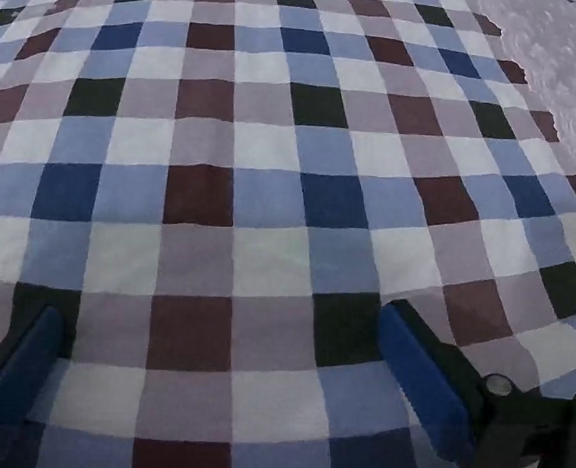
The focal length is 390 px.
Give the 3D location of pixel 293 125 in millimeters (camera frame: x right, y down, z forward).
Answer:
(3, -45, 159)

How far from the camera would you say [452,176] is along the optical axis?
160 mm

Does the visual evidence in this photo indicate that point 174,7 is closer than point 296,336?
No

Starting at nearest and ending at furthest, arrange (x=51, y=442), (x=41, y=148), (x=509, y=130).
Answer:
(x=51, y=442), (x=41, y=148), (x=509, y=130)

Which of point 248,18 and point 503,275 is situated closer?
point 503,275

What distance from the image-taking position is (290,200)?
14.2cm

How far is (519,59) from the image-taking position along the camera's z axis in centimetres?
21.7

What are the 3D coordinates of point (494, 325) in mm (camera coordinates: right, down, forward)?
(78, 35, 127)

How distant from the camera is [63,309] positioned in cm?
10.8

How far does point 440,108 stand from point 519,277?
9.3cm

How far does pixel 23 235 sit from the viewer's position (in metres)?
0.114

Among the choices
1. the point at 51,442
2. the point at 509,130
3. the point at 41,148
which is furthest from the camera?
the point at 509,130

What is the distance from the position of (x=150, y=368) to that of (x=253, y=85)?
0.126 meters

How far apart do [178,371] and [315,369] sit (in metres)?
0.041

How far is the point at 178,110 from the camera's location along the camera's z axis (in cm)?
15.2

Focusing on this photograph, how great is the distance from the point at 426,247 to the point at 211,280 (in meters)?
0.080

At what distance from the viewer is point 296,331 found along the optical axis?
0.390ft

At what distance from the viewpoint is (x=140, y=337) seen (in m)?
0.109

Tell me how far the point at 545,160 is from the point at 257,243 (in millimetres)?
163

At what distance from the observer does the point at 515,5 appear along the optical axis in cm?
26.8

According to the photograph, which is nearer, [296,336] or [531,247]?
[296,336]

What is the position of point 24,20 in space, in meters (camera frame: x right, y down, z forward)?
(-0.169, -0.139, 0.180)

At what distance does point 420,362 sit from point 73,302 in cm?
10.5
